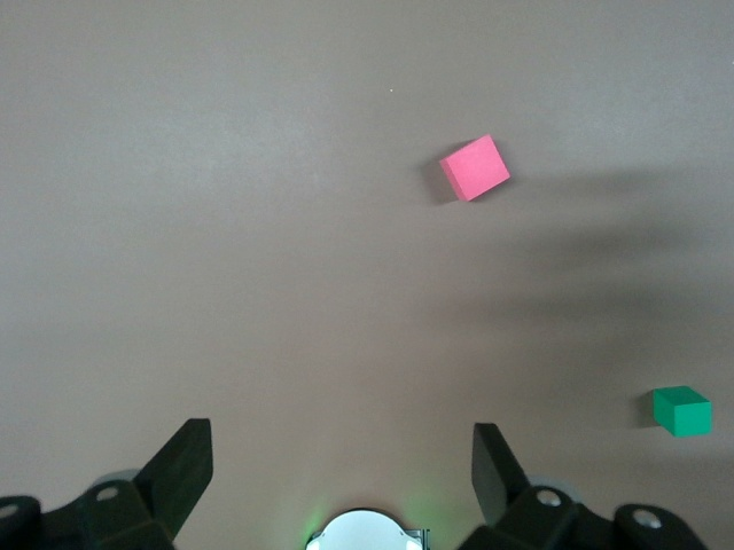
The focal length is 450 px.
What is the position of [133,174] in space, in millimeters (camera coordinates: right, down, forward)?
(-330, -146, 614)

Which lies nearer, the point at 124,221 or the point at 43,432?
the point at 124,221

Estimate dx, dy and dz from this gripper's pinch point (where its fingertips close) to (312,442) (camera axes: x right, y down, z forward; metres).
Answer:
(-0.080, 0.191, 0.526)

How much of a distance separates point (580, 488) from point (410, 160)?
56.9 centimetres

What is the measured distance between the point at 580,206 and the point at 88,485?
872 mm

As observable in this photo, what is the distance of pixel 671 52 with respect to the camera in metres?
0.560

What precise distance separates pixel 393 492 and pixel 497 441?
637mm

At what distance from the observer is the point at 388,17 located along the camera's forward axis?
1.844 feet

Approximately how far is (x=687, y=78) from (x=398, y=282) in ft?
1.497

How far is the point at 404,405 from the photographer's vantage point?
672 millimetres

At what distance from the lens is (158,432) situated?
2.281 ft

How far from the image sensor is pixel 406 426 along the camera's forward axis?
680mm

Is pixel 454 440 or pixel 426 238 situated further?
pixel 454 440

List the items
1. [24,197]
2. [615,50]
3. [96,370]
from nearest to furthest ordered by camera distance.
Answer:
[615,50]
[24,197]
[96,370]

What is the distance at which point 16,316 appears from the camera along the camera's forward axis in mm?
662

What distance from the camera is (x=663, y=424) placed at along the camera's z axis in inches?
25.12

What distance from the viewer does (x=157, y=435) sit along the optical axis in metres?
0.697

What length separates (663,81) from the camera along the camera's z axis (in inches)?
22.33

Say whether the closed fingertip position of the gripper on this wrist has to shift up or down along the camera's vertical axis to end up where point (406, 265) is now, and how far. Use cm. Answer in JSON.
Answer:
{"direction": "up", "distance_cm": 8.3}

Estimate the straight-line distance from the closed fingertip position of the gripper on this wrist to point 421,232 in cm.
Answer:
47.9

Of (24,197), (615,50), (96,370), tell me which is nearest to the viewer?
(615,50)

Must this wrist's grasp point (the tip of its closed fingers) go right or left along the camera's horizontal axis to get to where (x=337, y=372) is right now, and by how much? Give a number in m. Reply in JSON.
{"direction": "left", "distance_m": 0.039}

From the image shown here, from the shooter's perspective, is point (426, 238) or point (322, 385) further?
point (322, 385)

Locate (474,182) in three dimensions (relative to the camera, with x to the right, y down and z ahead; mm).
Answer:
(127, -120, 546)

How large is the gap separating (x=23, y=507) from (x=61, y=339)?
682 mm

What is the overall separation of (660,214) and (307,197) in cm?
48.2

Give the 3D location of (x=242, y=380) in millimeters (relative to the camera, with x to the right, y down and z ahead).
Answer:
(-194, 153, 673)
